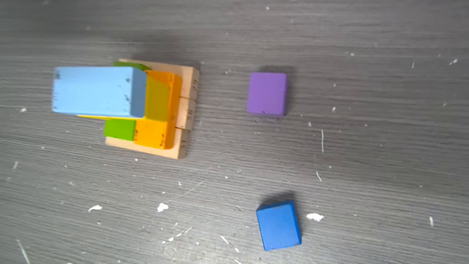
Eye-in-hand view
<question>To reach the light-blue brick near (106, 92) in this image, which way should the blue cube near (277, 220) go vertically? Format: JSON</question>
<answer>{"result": "up"}</answer>
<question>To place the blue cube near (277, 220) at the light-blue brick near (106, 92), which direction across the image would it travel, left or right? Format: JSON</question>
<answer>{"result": "left"}</answer>
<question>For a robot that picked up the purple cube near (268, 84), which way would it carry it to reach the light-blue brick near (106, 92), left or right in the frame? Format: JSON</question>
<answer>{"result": "left"}</answer>
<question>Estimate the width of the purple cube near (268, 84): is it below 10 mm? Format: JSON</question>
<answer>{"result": false}</answer>
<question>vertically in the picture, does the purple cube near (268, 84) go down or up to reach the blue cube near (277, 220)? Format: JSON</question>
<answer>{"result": "down"}</answer>
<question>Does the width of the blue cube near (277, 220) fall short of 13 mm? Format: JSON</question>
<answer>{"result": false}</answer>
